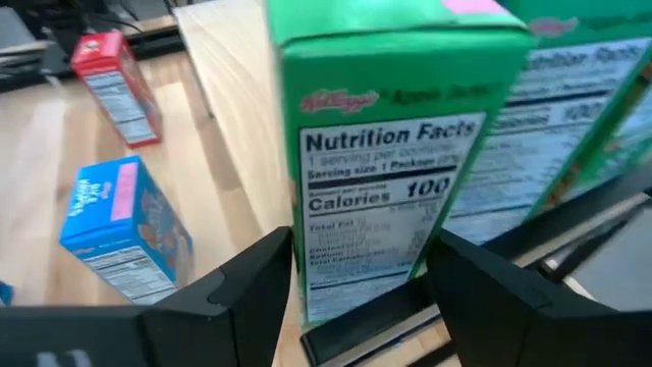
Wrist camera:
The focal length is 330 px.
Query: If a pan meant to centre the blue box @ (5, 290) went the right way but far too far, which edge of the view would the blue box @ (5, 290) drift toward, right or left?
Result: right
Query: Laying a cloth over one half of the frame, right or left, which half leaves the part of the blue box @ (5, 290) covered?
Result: left
